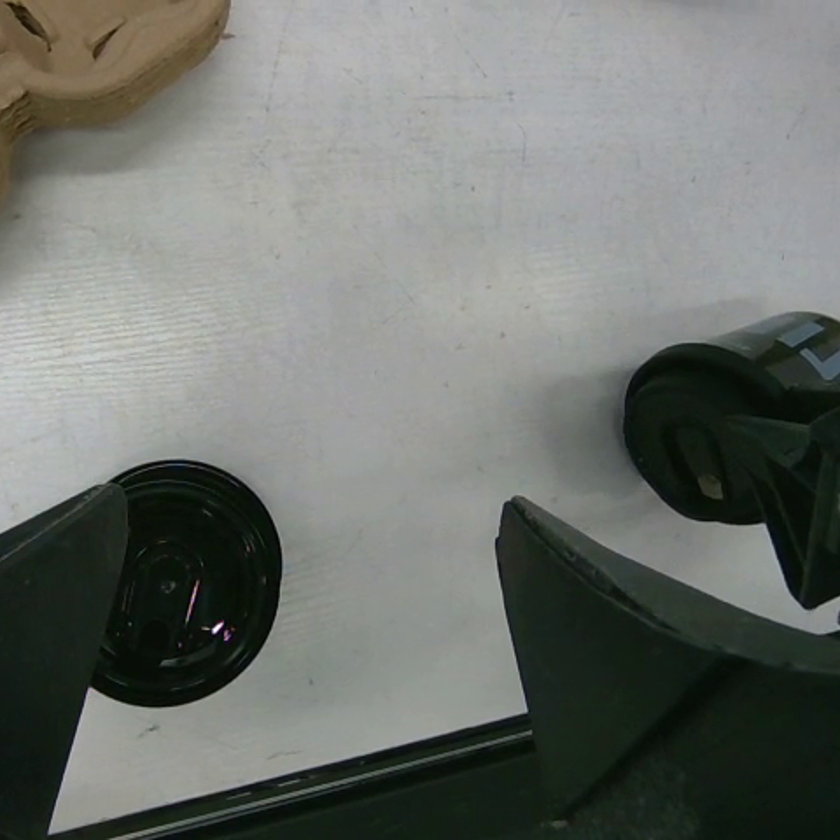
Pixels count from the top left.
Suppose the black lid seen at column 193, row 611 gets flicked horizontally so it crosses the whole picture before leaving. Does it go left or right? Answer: right
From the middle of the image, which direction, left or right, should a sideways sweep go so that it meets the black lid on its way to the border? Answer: left
